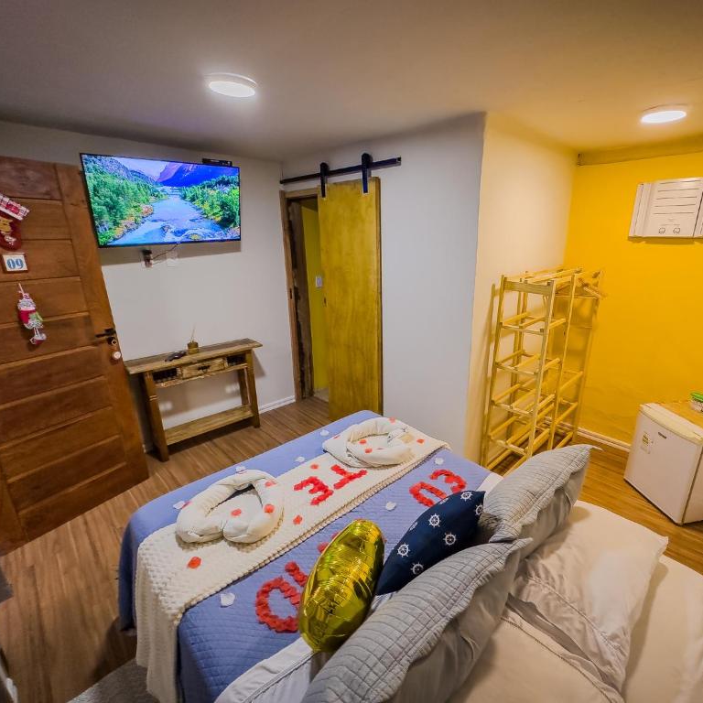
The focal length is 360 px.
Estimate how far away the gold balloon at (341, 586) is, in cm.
98.6
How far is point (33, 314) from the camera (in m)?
2.020
